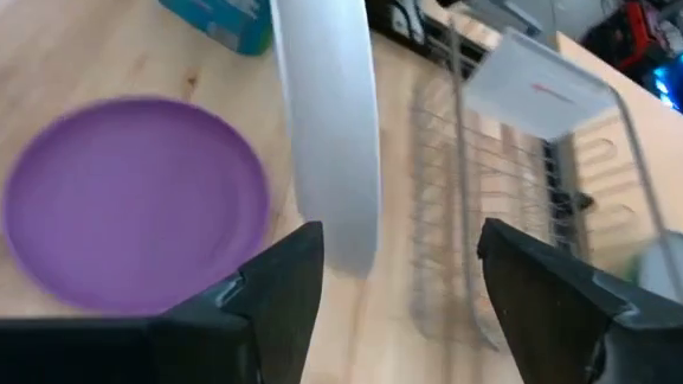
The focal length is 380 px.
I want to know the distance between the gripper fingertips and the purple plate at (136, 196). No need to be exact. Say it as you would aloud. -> thirty-one centimetres
